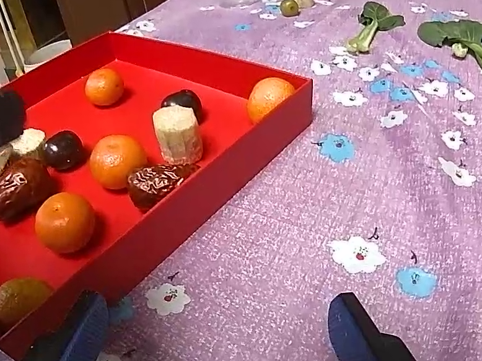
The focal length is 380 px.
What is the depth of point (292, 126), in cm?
24.0
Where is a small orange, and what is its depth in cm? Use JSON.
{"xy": [116, 155], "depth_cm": 21.5}
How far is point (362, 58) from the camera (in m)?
0.323
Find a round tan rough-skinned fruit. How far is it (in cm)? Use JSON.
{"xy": [20, 295], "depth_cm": 14.8}
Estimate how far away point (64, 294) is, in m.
0.145
